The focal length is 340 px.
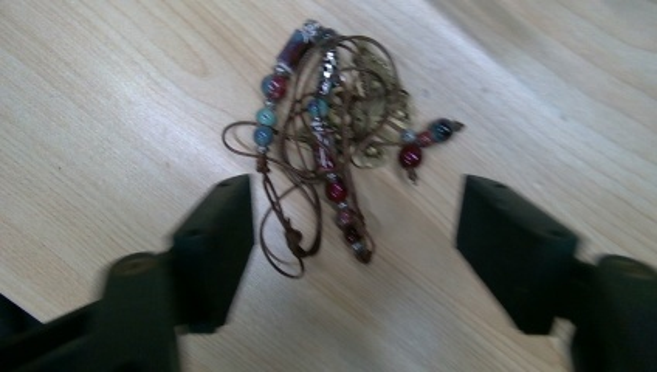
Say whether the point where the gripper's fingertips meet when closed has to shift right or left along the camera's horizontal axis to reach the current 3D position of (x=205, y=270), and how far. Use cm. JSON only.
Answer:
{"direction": "left", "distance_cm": 3.3}

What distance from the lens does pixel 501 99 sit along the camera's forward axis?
0.131 m

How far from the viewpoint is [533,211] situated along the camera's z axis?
7.5 centimetres

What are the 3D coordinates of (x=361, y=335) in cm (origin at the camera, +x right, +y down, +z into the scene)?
(1.5, 6.5, 14.6)

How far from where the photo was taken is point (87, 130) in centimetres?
13.9

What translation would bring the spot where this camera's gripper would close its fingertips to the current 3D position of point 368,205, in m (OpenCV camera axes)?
(0.008, 0.002, 0.026)

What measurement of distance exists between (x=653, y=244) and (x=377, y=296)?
4.48 inches

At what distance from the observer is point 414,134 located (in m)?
0.129

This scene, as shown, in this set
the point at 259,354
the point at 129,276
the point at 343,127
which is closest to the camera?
the point at 129,276

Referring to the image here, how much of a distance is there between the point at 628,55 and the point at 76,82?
21.8 cm

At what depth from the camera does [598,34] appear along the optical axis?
0.127 meters

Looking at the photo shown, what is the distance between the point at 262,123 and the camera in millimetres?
129

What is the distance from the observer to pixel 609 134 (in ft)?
0.431

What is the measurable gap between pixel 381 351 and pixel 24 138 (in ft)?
0.582

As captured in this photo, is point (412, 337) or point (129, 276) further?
point (412, 337)

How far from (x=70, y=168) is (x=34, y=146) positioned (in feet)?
0.057

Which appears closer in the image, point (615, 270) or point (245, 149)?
point (615, 270)

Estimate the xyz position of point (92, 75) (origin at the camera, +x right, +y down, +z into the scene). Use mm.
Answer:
(-96, -45, 136)

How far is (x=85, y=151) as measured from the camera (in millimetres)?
140

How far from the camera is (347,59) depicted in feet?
0.428

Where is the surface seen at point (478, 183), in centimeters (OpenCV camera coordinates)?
(4.0, -0.1, 9.1)

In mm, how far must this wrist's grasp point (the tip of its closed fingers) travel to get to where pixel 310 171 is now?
31

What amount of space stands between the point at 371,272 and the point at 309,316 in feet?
0.110

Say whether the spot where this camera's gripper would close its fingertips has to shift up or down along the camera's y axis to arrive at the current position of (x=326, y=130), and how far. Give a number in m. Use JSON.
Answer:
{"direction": "up", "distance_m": 0.027}

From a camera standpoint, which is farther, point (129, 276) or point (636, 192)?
point (636, 192)

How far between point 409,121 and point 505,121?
3.8cm

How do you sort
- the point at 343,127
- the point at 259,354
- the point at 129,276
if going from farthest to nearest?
the point at 259,354
the point at 343,127
the point at 129,276
